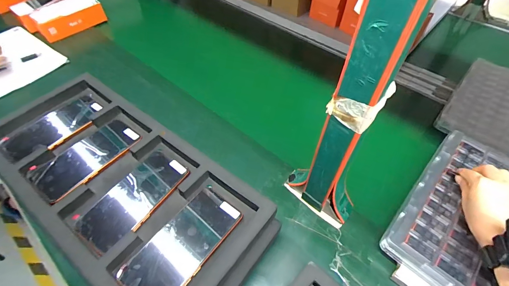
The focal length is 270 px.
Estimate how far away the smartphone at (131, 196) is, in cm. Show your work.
Edges: (83, 242), (175, 158)
Real size across the view ≈ 18.5 cm
Size in the image = √((175 - 83)² + (242 - 158)²) = 125 px
Distance = focal length · real size / size in the image = 270 · 18.5 / 125 = 40.0 cm
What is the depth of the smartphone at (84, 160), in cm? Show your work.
Edges: (38, 190), (133, 130)
Real size across the view ≈ 18.9 cm
Size in the image = √((133 - 38)² + (190 - 130)²) = 112 px
Distance = focal length · real size / size in the image = 270 · 18.9 / 112 = 45.6 cm
